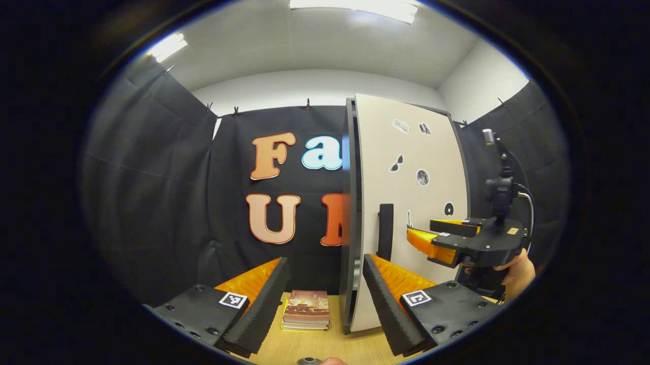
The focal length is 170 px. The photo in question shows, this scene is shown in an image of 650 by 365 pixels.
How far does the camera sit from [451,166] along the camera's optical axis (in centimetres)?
39.6

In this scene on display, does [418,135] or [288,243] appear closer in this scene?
[418,135]

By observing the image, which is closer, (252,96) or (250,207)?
(250,207)

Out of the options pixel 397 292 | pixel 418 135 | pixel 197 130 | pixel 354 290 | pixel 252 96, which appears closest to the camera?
pixel 397 292

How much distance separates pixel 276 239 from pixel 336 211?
0.353m

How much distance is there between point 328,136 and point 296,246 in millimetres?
721

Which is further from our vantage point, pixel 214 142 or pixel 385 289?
pixel 214 142

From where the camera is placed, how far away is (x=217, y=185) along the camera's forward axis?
0.814 m

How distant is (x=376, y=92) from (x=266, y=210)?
230.5cm

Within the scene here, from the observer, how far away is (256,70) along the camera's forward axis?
181.0cm

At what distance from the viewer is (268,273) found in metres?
0.111

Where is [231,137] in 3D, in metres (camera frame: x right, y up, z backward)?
(-0.627, 0.351, -0.922)

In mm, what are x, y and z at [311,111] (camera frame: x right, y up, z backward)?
(-87, 555, -1002)

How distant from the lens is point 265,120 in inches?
38.60

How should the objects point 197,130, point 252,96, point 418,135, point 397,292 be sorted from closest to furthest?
point 397,292
point 418,135
point 197,130
point 252,96

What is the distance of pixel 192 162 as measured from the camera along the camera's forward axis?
689 millimetres

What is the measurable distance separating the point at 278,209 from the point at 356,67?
2.716m

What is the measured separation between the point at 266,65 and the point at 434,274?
3034 millimetres

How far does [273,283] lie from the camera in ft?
0.319

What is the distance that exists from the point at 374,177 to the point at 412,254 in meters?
0.259

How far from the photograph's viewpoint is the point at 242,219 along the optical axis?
2.677 feet

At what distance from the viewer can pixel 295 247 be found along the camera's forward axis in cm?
75.9

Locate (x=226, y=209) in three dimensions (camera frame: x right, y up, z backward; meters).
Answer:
(-0.577, -0.175, -0.816)
